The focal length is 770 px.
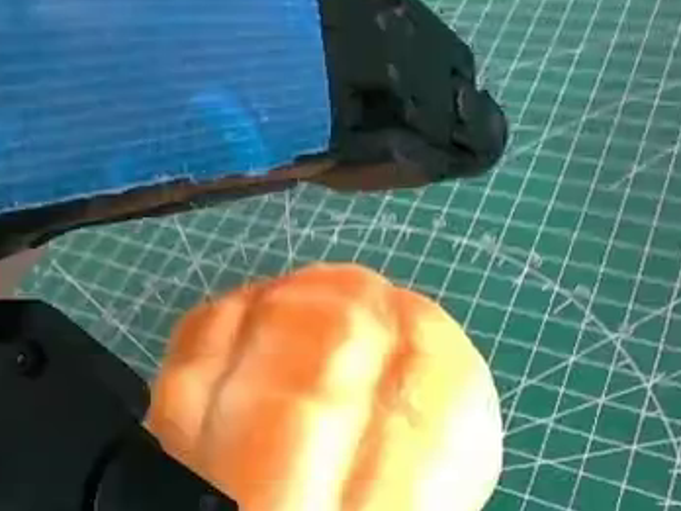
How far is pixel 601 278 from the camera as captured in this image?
0.205m

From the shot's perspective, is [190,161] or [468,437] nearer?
[190,161]

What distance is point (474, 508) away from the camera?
15.6cm

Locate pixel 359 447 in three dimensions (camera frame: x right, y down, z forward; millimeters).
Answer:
(4, 37, 147)

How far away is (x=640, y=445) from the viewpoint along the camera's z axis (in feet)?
0.573

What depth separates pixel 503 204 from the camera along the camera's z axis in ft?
0.748

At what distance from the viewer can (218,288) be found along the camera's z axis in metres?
0.230

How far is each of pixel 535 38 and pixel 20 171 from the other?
0.792 ft

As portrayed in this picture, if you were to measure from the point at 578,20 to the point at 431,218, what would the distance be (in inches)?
3.95

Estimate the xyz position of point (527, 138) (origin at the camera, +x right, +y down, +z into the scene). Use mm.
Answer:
(58, -36, 243)

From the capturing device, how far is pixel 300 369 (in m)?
0.152

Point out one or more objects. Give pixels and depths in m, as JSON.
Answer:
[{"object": "bun", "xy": [331, 416], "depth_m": 0.147}]

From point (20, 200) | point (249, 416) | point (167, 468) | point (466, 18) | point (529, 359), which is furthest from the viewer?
point (466, 18)

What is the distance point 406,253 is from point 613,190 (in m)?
0.062

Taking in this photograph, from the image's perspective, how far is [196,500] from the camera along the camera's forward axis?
0.321ft

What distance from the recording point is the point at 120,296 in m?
0.236

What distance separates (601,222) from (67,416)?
170mm

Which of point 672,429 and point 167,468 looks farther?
point 672,429
